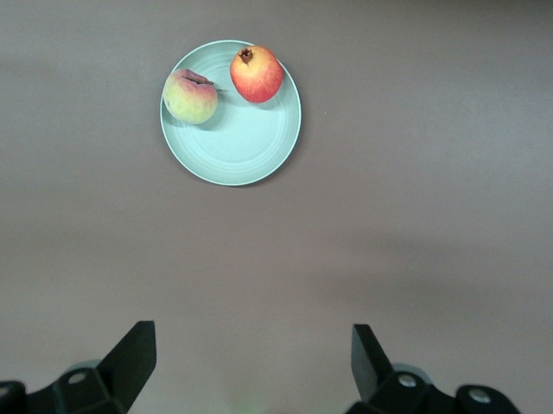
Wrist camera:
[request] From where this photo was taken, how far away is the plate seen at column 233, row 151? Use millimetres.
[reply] I'd say 561 mm.
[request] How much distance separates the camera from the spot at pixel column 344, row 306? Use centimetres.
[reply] Roughly 61.2 cm.
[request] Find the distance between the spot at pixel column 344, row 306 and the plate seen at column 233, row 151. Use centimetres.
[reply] Roughly 34.2 cm.
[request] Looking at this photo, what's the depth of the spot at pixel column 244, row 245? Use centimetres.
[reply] About 59.6 cm.
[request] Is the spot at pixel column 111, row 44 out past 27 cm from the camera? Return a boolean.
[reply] true
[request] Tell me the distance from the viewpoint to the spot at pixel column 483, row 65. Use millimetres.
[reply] Around 529 mm.
